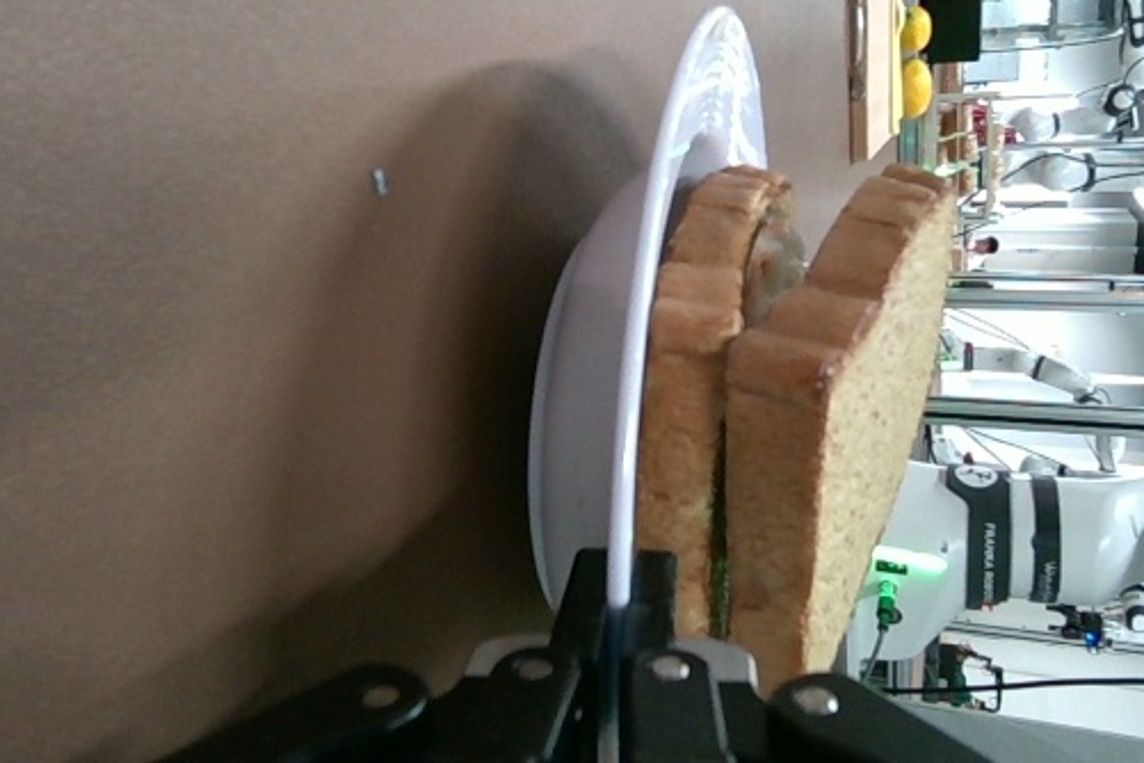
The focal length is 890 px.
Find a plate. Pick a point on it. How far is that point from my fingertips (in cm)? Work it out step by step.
Where the fingertips would meet: pixel (623, 633), depth ≈ 16.4 cm
Plate: pixel (592, 350), depth ≈ 16.8 cm
Ahead = object depth − fingertip depth = 16.8 − 16.4 = 0.4 cm
Right of the fingertips ≈ -0.6 cm
Down from the fingertips ≈ -5.2 cm
Distance = √(ahead² + right² + down²) = √(0.4² + (-0.6)² + (-5.2)²) = 5.2 cm
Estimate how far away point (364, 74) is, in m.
0.154
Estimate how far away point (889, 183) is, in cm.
21.4
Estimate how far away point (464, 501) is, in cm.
18.6
